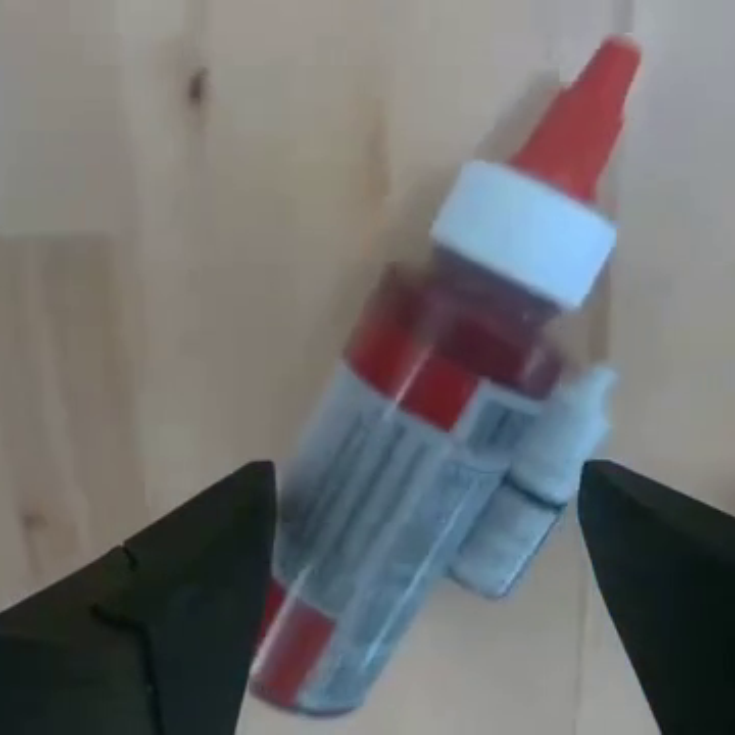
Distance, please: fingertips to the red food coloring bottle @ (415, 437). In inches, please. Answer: 0.4 in
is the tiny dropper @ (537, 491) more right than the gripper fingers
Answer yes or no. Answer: yes
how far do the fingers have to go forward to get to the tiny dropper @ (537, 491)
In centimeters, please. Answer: 1.2 cm
